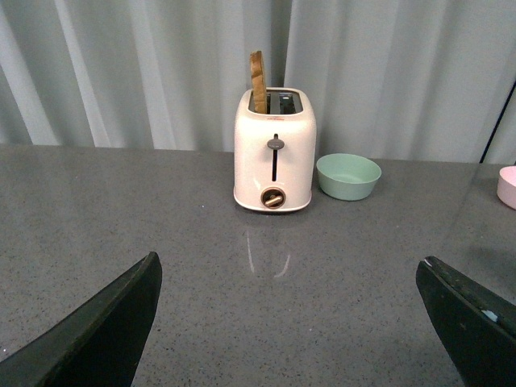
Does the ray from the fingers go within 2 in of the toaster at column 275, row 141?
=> No.
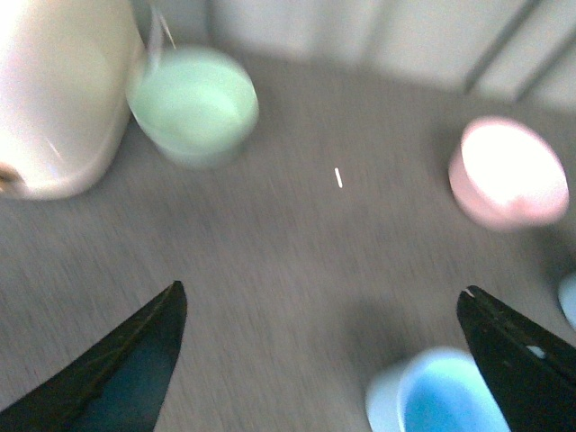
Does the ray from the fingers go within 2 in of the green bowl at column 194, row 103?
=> No.
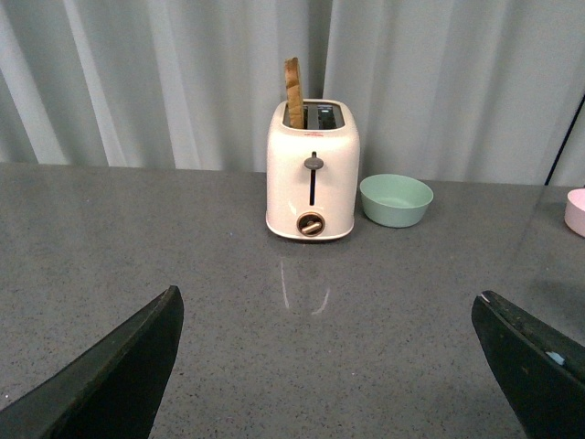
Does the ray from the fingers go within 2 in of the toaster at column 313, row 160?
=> No.
